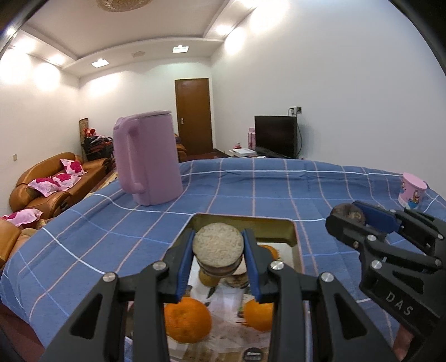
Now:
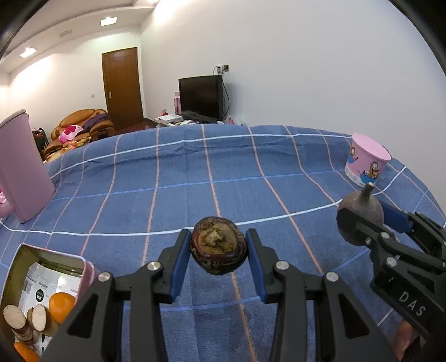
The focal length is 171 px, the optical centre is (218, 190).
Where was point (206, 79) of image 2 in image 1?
[281, 119]
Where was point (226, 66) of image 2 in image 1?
[299, 108]
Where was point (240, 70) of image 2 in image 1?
[312, 113]
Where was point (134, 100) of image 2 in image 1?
[205, 129]
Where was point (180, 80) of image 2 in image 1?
[256, 117]
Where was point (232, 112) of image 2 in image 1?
[303, 153]
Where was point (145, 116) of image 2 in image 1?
[214, 147]
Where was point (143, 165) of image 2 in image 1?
[277, 182]
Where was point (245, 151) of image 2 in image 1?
[341, 182]
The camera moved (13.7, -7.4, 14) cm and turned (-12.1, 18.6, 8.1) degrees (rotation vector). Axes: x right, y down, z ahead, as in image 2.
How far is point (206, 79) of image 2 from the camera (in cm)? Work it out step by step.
In image 1: (281, 119)
Lens distortion: too large to triangulate
Depth ≈ 136.0 cm
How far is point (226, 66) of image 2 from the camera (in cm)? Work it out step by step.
In image 1: (299, 108)
Lens distortion: too large to triangulate
Depth ≈ 128.1 cm
